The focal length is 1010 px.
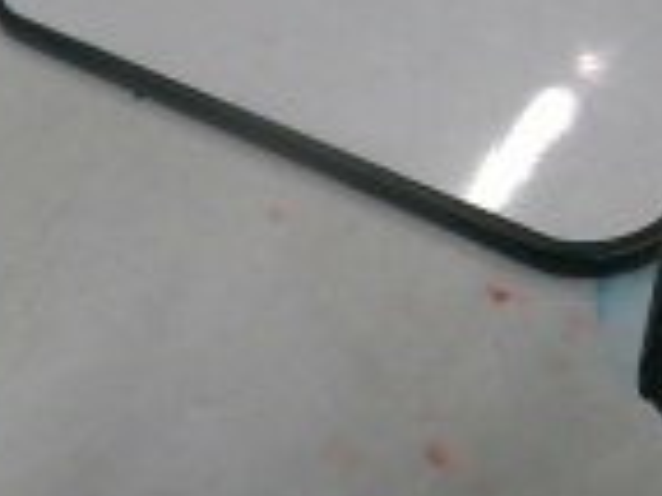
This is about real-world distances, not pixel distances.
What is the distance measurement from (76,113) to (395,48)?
64 mm

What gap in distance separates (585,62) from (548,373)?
6.0cm

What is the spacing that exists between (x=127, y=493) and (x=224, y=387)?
0.023 metres

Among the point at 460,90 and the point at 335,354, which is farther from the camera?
the point at 460,90

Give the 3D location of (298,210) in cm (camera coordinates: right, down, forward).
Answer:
(-0.6, -0.6, 17.7)

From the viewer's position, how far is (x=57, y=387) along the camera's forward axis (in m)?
0.163

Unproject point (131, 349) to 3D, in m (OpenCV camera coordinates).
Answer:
(-0.033, 0.017, 0.165)

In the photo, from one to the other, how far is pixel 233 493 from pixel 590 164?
0.257 feet

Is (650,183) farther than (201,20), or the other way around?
(201,20)

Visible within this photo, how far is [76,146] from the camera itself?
0.640ft

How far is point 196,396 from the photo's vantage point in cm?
15.8

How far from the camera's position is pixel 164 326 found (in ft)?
0.547

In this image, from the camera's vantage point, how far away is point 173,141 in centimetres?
19.1

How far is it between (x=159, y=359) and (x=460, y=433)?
5.0cm

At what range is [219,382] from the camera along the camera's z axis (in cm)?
15.9

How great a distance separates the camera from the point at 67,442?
156 mm

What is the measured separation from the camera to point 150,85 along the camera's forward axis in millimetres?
197

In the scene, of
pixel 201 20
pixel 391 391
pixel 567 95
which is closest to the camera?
pixel 391 391

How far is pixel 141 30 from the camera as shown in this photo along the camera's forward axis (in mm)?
207

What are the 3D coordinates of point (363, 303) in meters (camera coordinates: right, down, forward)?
(0.005, 0.009, 0.164)

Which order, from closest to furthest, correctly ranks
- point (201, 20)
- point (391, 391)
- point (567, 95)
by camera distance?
point (391, 391), point (567, 95), point (201, 20)
